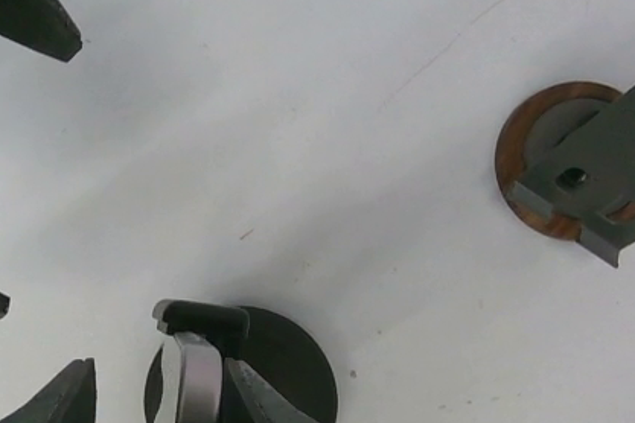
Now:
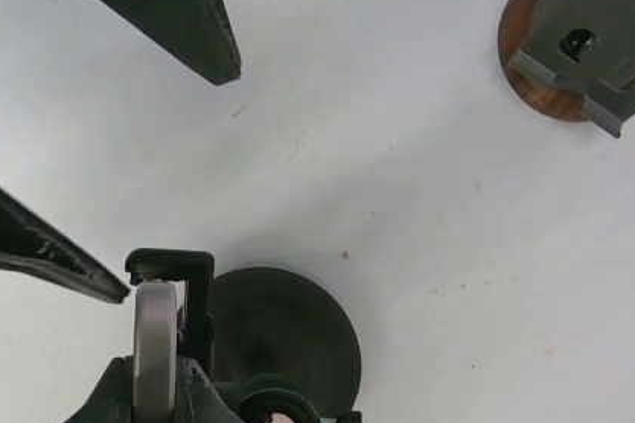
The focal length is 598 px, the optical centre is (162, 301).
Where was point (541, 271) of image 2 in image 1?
[546, 387]
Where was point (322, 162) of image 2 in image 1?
[327, 283]
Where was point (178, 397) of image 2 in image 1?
on the gripper
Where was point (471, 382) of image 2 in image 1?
out of view
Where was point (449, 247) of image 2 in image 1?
[455, 364]
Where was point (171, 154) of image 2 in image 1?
[179, 277]
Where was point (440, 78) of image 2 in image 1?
[441, 200]
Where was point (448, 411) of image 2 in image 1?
out of view
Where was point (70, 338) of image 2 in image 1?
out of view
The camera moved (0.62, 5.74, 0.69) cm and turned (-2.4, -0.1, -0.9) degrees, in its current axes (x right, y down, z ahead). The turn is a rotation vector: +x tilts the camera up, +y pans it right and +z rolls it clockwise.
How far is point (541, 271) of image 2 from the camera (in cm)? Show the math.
Match in image 1: (546, 387)
Lens distortion: small
With the camera's turn undone = (546, 387) rotated by (2.4, 0.1, 0.9) degrees = (544, 368)
Parallax in y = 368 − 271 = 97 px
Pixels from centre = 368 − 301 = 67 px
Depth = (focal length × move down − pixels from centre × move ahead) ÷ parallax = (598 × 5.74 − 67 × 0.69) ÷ 97 = (3432.52 − 46.23) ÷ 97 = 3386.29 ÷ 97 = 34.9 cm
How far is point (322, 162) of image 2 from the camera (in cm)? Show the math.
Match in image 1: (327, 283)
Lens distortion: small
With the camera's turn undone = (327, 283) rotated by (2.4, 0.1, 0.9) degrees = (329, 260)
Parallax in y = 260 − 162 = 98 px
Pixels from centre = 260 − 301 = -41 px
Depth = (focal length × move down − pixels from centre × move ahead) ÷ parallax = (598 × 5.74 − (-41) × 0.69) ÷ 98 = (3432.52 − (-28.29)) ÷ 98 = 3460.81 ÷ 98 = 35.3 cm
